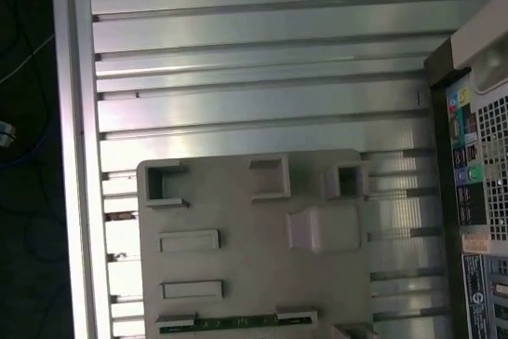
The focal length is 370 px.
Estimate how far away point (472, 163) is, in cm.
32.0
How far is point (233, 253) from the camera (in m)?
0.350
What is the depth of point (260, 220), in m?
0.352
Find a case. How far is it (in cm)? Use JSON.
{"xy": [504, 173], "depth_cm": 28.7}
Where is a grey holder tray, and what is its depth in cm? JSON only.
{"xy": [244, 257], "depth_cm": 35.0}
